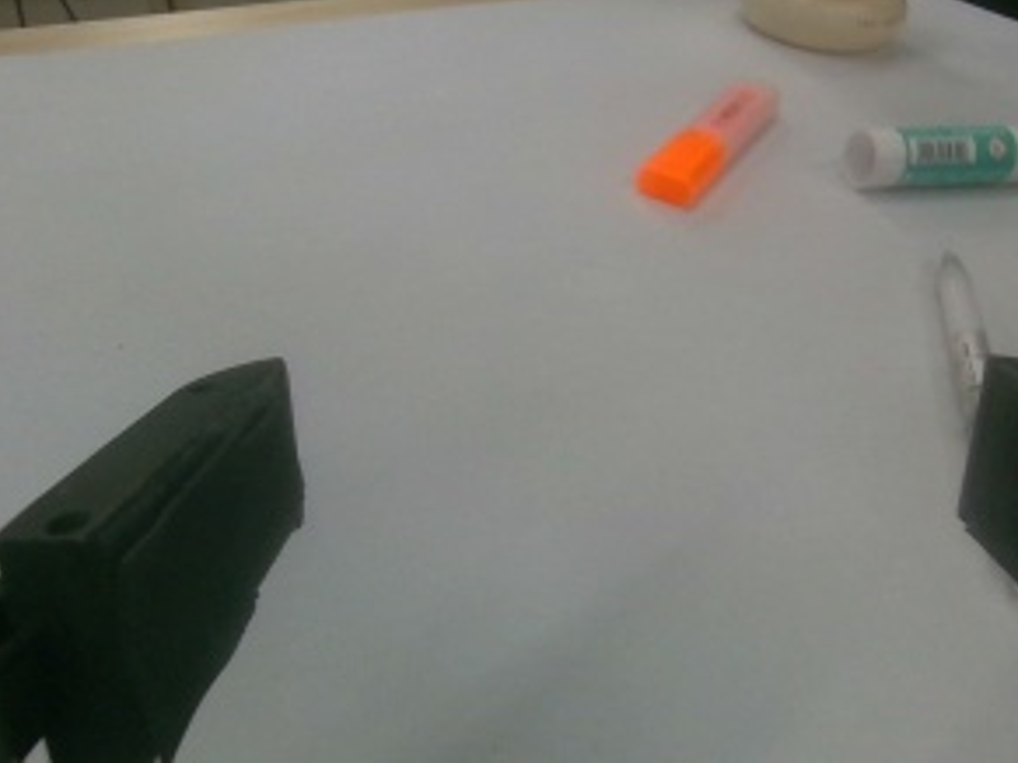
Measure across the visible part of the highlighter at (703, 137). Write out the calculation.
Actual size ≈ 2.4 cm
Edge pixels: (689, 123), (729, 162)
Size in pixels = √((729 − 689)² + (162 − 123)²) = 56 px
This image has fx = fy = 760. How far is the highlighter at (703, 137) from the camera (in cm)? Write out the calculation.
Distance from the camera = focal length × actual size / size in pixels = 760 × 2.4 / 56 = 32.6 cm
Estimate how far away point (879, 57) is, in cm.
46.3
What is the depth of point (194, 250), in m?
0.249
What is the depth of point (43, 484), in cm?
17.6
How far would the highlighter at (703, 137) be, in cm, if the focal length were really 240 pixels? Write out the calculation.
Distance from the camera = focal length × actual size / size in pixels = 240 × 2.4 / 56 = 10.3 cm
